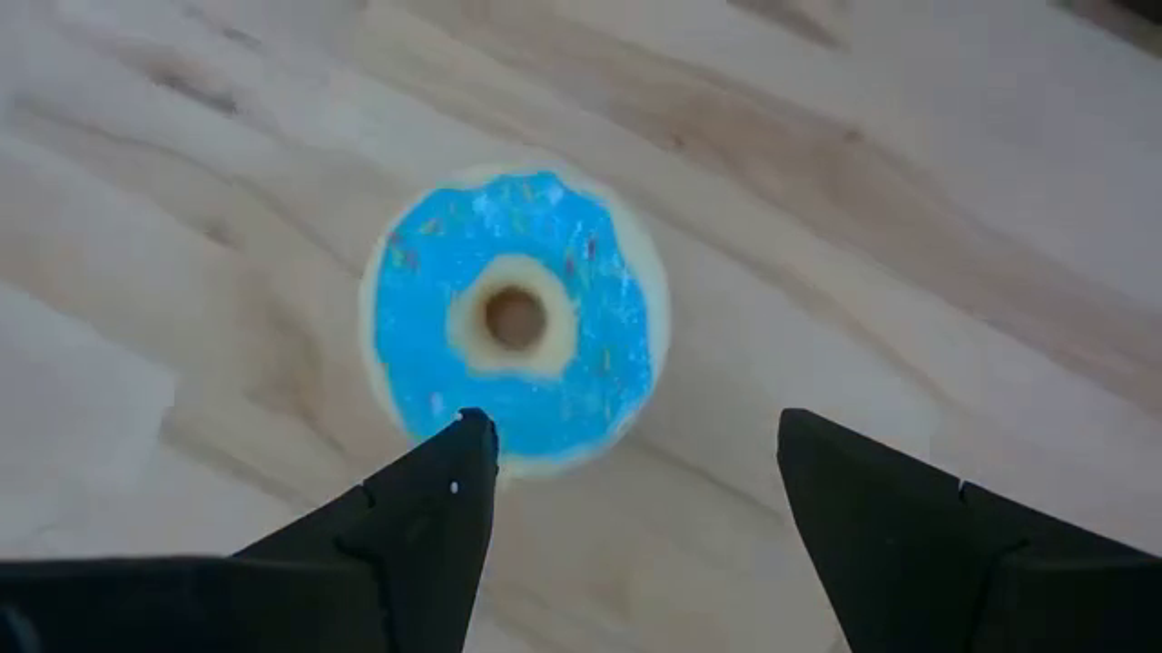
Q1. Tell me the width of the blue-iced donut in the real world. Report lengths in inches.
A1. 3.1 inches.

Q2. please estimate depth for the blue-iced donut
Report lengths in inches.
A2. 5.8 inches.

